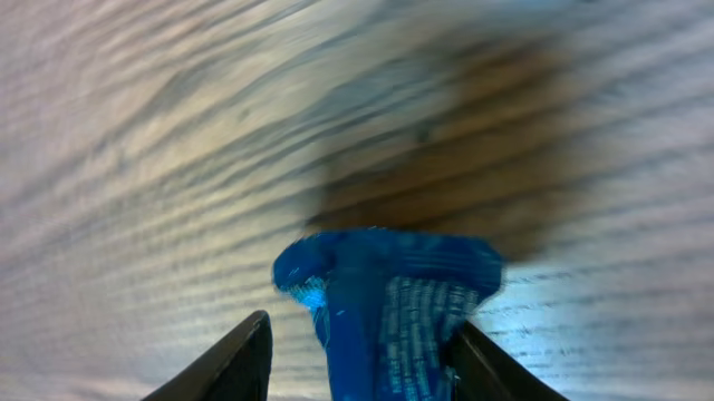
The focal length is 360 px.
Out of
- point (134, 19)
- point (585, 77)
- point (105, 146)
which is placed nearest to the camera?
point (585, 77)

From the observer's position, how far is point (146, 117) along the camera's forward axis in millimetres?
119

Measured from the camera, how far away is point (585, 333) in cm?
10.3

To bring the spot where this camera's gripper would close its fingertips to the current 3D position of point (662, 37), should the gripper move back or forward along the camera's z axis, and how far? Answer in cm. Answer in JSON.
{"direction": "back", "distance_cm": 1.9}

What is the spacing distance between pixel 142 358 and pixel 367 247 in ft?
0.463

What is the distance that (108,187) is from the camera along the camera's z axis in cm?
13.5

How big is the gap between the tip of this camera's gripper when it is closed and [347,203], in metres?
0.037

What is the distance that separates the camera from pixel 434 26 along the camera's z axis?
87 millimetres

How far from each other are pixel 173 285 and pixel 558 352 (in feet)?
0.454

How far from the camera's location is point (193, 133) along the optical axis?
0.382 ft

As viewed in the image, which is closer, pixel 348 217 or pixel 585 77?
pixel 585 77

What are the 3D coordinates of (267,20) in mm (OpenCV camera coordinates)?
(-24, -49, 98)

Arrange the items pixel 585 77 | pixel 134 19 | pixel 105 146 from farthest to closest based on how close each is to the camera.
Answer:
1. pixel 105 146
2. pixel 134 19
3. pixel 585 77

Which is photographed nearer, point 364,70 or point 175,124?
point 364,70

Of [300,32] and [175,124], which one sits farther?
[175,124]

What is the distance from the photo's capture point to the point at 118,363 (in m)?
0.173

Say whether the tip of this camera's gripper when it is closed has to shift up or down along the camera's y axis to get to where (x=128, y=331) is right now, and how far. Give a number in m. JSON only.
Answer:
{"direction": "down", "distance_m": 0.025}

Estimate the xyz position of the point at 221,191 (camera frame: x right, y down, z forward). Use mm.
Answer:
(-44, -3, 121)

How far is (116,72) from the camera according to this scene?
0.383 ft

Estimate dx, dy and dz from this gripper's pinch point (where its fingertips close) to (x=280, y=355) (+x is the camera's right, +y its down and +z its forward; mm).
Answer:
(-28, 26, 46)

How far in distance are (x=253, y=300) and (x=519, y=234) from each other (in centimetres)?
9.4

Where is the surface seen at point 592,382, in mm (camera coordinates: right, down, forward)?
(72, 55, 108)

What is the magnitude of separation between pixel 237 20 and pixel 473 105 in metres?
0.068

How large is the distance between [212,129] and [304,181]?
3.4 cm

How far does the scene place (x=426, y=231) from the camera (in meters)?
0.106

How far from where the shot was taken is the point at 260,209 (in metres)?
0.120

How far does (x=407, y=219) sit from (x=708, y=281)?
76 mm
